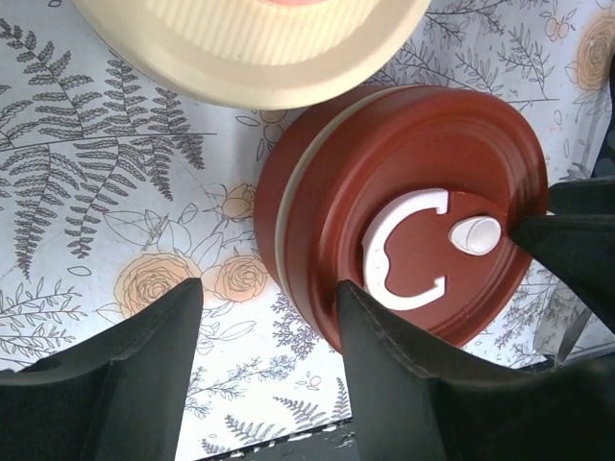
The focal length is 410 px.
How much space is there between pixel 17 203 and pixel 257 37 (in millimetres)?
114

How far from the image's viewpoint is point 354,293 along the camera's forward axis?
12.8 centimetres

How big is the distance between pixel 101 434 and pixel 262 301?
0.155 metres

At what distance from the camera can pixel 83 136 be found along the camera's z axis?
0.154 meters

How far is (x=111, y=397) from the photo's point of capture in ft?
0.216

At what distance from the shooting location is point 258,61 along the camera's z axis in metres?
0.116

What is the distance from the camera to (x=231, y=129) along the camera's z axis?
17.9 centimetres

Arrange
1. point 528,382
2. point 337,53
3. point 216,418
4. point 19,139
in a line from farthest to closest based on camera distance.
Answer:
1. point 216,418
2. point 19,139
3. point 337,53
4. point 528,382

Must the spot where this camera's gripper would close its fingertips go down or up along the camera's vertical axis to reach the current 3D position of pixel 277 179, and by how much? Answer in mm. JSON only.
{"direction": "up", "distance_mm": 41}

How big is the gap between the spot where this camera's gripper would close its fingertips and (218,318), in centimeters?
7.2

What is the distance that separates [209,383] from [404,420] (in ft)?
0.546

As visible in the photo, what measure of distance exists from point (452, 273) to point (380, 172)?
0.057 m

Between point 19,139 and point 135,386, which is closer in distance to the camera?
point 135,386

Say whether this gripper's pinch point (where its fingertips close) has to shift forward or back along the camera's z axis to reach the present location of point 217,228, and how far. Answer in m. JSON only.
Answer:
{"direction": "forward", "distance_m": 0.043}

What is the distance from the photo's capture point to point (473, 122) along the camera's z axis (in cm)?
15.3

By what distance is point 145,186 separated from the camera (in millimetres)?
171

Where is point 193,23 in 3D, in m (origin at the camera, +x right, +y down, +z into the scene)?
(-0.030, -0.054, 0.105)

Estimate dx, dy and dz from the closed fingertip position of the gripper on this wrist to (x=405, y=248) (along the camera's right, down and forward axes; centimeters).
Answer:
(4.9, -1.4, 0.6)

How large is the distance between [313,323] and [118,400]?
9.2cm

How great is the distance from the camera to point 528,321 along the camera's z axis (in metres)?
0.327

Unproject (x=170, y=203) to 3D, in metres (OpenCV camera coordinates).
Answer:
(-0.060, -0.012, 0.178)

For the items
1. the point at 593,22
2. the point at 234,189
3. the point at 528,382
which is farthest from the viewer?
the point at 593,22

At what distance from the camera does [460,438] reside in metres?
0.058

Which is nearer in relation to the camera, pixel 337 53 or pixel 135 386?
pixel 135 386

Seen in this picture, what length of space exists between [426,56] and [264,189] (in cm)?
10.8

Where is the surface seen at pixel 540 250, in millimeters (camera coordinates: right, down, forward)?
(95, 8, 176)

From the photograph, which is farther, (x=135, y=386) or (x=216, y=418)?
(x=216, y=418)
